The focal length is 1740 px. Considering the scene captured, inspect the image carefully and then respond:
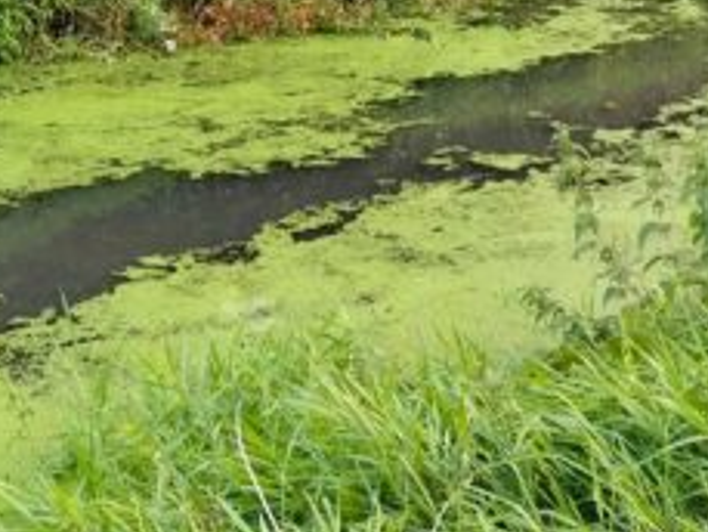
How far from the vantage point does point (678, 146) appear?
5.39 m

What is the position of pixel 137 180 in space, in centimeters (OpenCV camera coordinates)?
(-62, -25, 523)

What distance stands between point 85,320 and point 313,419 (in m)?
1.24

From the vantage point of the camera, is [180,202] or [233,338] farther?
[180,202]

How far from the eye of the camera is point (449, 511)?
276 centimetres

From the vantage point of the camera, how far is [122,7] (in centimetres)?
661

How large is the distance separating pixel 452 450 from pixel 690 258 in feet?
4.13

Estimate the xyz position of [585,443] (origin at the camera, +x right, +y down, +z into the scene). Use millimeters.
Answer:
(379, 292, 2831)

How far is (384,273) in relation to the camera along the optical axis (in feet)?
14.4

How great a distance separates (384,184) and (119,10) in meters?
1.87

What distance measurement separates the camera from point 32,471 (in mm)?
3272

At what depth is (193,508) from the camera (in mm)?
2817

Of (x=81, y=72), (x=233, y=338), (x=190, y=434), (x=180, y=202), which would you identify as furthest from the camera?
(x=81, y=72)

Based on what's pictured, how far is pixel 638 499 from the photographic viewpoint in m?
2.68

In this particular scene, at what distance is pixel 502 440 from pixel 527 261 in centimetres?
161

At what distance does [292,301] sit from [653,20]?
347 centimetres

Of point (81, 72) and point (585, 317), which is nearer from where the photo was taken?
point (585, 317)

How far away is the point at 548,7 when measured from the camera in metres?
7.42

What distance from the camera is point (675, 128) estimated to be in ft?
18.4

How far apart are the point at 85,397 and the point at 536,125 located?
2499 millimetres

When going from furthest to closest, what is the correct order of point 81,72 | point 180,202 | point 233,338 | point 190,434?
point 81,72
point 180,202
point 233,338
point 190,434

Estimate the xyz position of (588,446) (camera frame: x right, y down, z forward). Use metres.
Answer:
(0.38, 0.29, 2.79)
